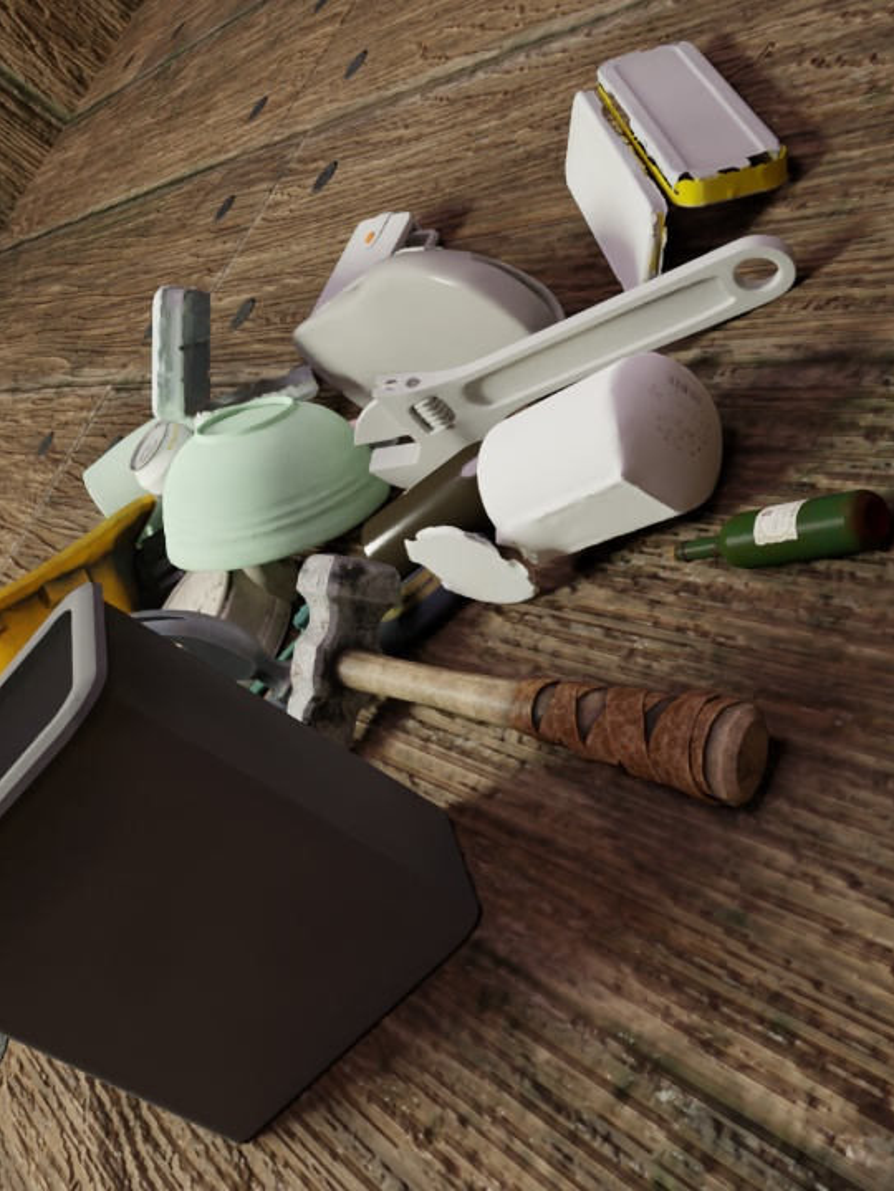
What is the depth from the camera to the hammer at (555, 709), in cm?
71.6
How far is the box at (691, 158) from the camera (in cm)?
87.6
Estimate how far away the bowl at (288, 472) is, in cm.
97.3
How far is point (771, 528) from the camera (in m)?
0.627
